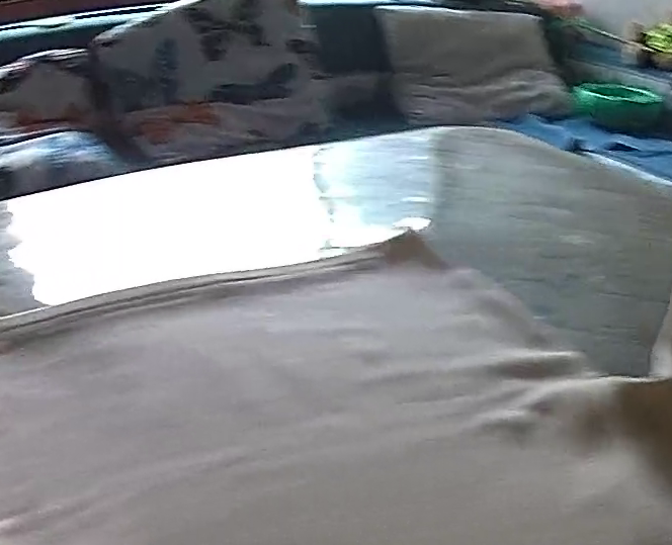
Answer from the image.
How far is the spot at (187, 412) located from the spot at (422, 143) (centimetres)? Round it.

Approximately 46 centimetres.

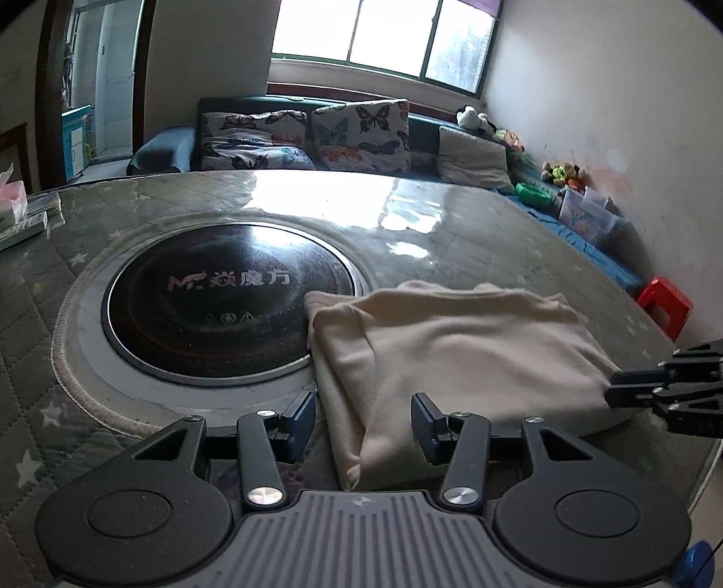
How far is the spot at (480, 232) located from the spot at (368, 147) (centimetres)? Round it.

Approximately 157 centimetres.

